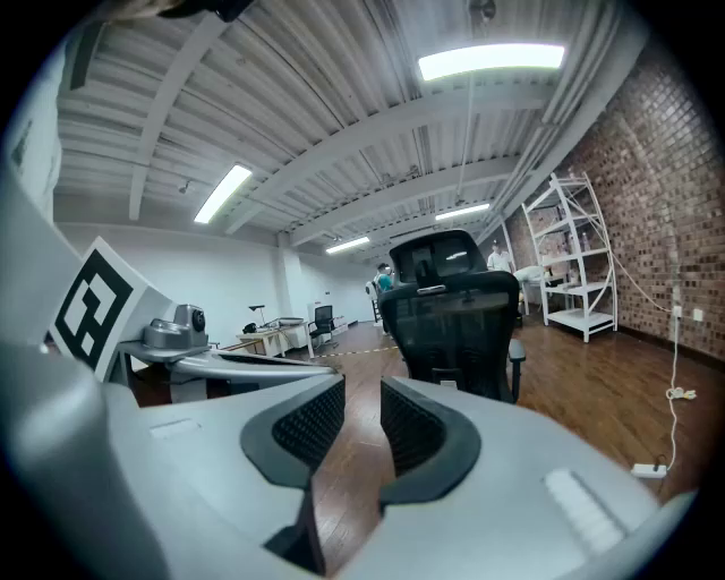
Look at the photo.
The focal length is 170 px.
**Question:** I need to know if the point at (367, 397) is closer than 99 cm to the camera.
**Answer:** No

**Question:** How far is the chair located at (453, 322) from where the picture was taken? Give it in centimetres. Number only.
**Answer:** 55.8

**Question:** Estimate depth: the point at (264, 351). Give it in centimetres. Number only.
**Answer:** 232.8

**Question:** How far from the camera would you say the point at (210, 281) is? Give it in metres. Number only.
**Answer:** 2.428

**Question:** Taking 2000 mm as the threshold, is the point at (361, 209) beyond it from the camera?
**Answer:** Yes

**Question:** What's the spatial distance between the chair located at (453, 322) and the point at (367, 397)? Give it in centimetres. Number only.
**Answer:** 145.8

